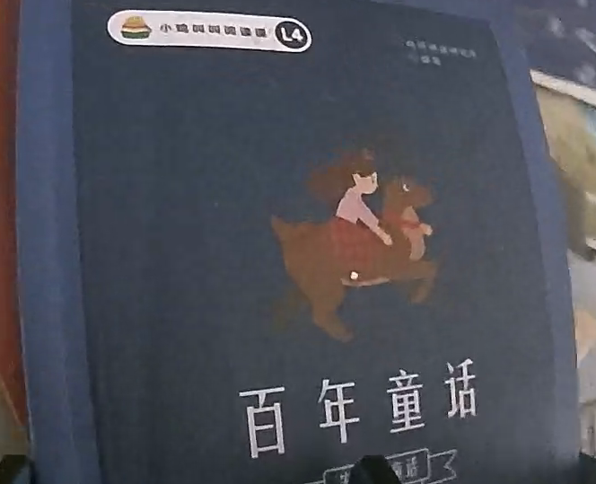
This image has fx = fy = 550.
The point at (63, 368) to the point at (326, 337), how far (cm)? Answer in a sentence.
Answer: The straight-line distance between the point at (63, 368) and the point at (326, 337) is 6.0 cm.
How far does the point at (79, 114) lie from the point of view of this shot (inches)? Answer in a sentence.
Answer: The z-distance from the camera to the point at (79, 114) is 4.6 in.
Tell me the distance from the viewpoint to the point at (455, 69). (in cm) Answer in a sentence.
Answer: In camera coordinates, the point at (455, 69) has a depth of 16.4 cm.
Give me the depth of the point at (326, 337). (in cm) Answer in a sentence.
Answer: Seen from the camera, the point at (326, 337) lies at a depth of 12.8 cm.
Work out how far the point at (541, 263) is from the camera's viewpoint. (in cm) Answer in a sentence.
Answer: Seen from the camera, the point at (541, 263) lies at a depth of 16.2 cm.
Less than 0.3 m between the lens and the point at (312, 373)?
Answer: Yes.
